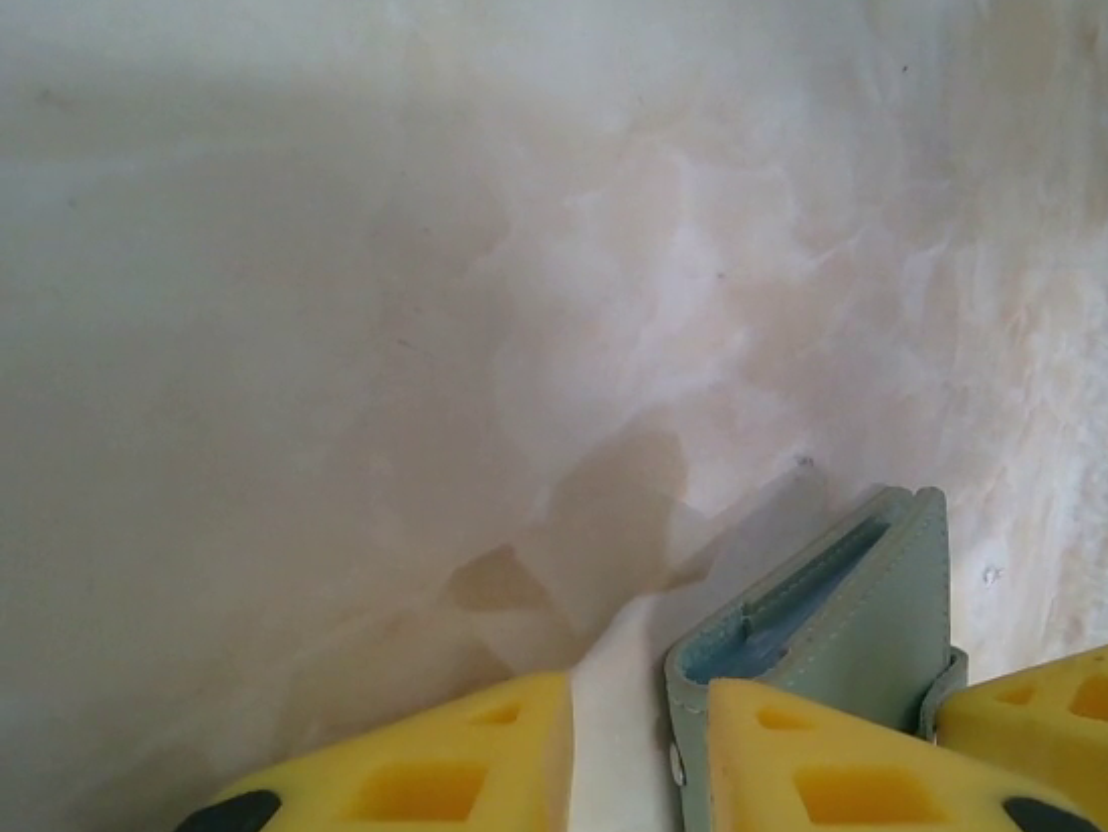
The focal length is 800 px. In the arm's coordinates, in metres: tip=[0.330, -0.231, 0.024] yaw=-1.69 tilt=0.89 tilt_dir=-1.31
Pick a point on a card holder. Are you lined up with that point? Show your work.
Card holder: pixel (844, 629)
Spot straight below the gripper: (572, 684)
Offset right in the picture ≈ 0.039 m
Offset up in the picture ≈ 0.001 m
Picture right, in the arm's axes = (cos(yaw), sin(yaw)) = (cos(-1.69), sin(-1.69)) = (-0.119, -0.993)
Picture up, in the arm's axes = (-sin(yaw), cos(yaw)) = (0.993, -0.119)
Move = offset right · picture right + offset up · picture up = 0.039 · (-0.119, -0.993) + 0.001 · (0.993, -0.119) = (-0.004, -0.039) m
Target = tip + move = (0.330, -0.231) + (-0.004, -0.039) = (0.326, -0.270) m
Length of the move = √((-0.004)² + (-0.039)²) = 0.039 m
Lined up (within 0.02 m)? 0.039 ≥ 0.02, so no
